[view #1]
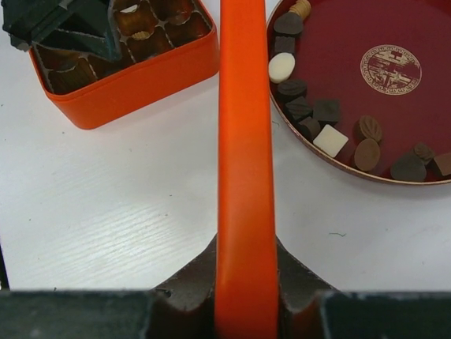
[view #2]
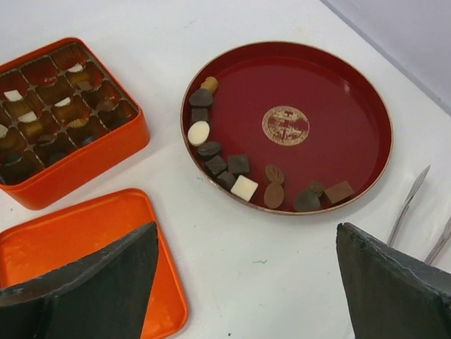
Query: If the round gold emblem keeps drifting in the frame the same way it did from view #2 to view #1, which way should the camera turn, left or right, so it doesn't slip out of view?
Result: right
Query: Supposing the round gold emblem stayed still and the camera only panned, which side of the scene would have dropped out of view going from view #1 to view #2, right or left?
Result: left
